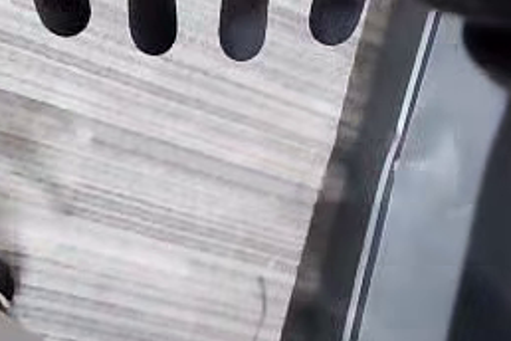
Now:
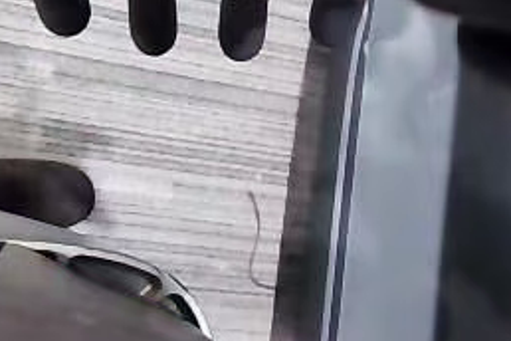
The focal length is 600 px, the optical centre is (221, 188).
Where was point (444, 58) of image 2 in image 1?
[466, 184]
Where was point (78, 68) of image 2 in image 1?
[115, 138]
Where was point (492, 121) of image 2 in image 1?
[502, 249]
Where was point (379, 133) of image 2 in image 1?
[398, 249]
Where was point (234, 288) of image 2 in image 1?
out of view
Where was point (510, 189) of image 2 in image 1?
out of view
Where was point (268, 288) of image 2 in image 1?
out of view
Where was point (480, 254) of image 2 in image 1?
out of view
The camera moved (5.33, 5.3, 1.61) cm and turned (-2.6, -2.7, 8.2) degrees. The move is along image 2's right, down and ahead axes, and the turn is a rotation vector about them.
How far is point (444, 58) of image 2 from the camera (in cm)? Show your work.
Same point in image 1: (466, 184)
Lens distortion: small
With the camera's turn undone = (466, 184) rotated by (2.6, 2.7, -8.2) degrees = (495, 119)
Disparity in y = 119 - 58 = 61 px
Pixels from centre = 119 - 188 = -69 px
Depth = (focal length * move down - pixels from centre * move ahead) / disparity = (600 * 5.3 - (-69) * 1.61) / 61 = (3180 - (-111.09)) / 61 = 3291.09 / 61 = 54.0 cm
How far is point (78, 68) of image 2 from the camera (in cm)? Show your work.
Same point in image 1: (115, 138)
Lens distortion: small
With the camera's turn undone = (115, 138) rotated by (2.6, 2.7, -8.2) degrees = (136, 125)
Disparity in x = 136 - 78 = 58 px
Pixels from centre = 136 - 221 = -85 px
Depth = (focal length * move right - pixels from centre * move ahead) / disparity = (600 * 5.33 - (-85) * 1.61) / 58 = (3198 - (-136.85)) / 58 = 3334.85 / 58 = 57.5 cm
